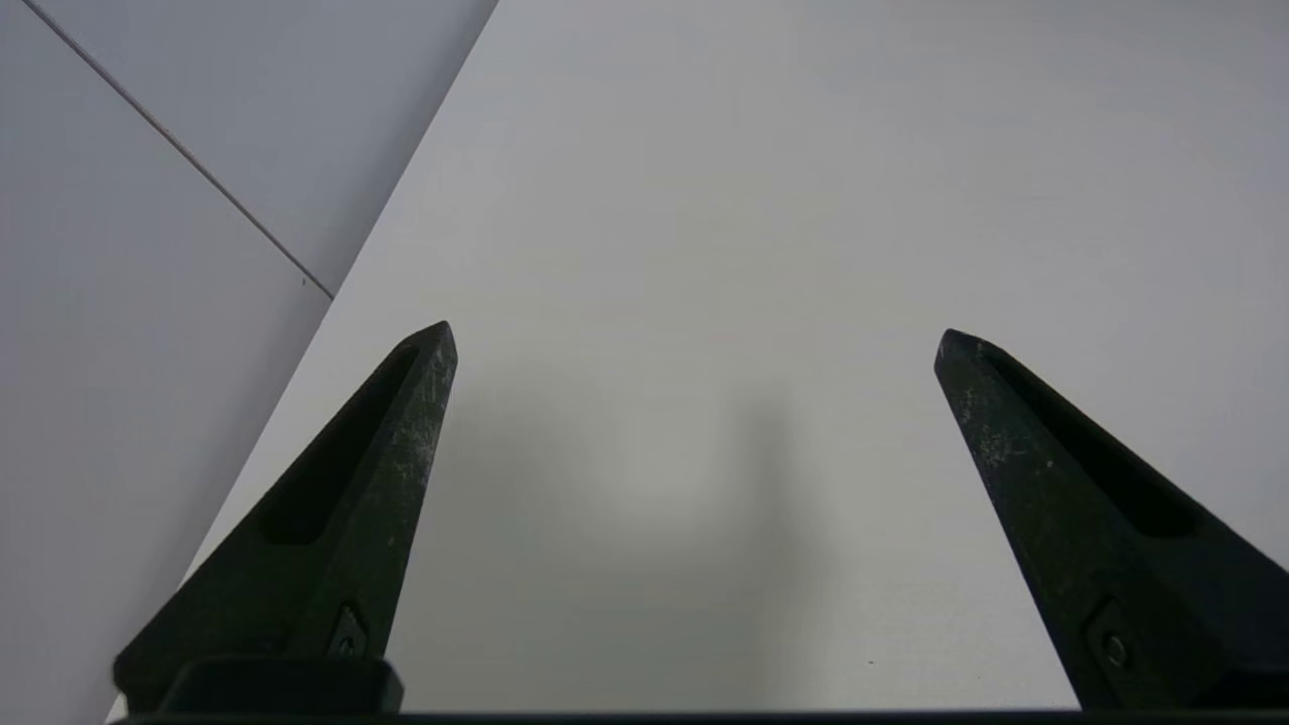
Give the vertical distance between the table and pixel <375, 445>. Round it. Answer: Roughly 12 centimeters
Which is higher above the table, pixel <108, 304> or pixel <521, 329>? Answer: Pixel <108, 304>
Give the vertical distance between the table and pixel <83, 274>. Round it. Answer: Roughly 8 centimeters
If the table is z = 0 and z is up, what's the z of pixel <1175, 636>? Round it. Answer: Roughly 12 centimeters
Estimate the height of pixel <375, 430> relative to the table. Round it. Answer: Roughly 12 centimeters
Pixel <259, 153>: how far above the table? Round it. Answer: Roughly 6 centimeters
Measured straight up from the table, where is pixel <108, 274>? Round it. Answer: Roughly 7 centimeters
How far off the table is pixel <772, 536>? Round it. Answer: Roughly 0 centimeters
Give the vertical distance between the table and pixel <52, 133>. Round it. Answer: Roughly 11 centimeters
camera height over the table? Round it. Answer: Roughly 20 centimeters
